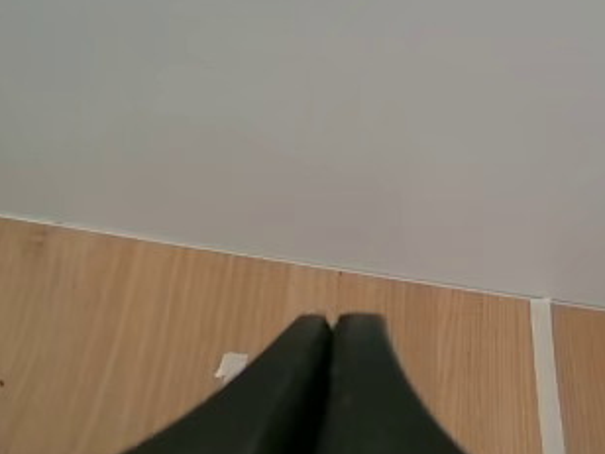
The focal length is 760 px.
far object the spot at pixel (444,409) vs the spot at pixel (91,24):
spot at pixel (444,409)
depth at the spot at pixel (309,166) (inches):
14.7
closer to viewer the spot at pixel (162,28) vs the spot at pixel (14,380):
spot at pixel (162,28)
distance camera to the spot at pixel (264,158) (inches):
14.7
